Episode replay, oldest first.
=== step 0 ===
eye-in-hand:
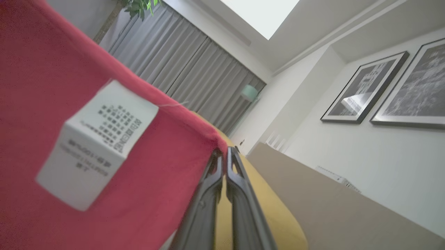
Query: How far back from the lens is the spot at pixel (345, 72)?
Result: Approx. 1.70 m.
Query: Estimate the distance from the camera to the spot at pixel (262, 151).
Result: Approx. 1.54 m.
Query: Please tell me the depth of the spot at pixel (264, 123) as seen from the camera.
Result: Approx. 2.01 m.
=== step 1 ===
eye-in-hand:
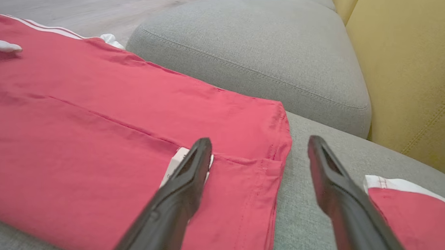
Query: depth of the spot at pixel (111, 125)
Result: Approx. 0.20 m.
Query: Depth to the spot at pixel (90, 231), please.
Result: Approx. 0.13 m.
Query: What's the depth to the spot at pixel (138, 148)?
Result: Approx. 0.19 m.
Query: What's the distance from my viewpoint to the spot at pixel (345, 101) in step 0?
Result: Approx. 1.35 m.
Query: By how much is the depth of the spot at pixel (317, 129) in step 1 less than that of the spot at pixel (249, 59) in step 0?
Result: 3.19 m.
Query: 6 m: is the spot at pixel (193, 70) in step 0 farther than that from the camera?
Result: No.
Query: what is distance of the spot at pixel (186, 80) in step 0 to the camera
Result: Approx. 3.50 m.
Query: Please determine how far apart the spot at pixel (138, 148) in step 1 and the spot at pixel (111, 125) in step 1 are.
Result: Approx. 0.03 m.
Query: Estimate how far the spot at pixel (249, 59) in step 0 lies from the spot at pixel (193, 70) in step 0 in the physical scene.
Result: Approx. 1.17 m.
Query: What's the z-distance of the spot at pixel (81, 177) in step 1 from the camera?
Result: Approx. 0.16 m.
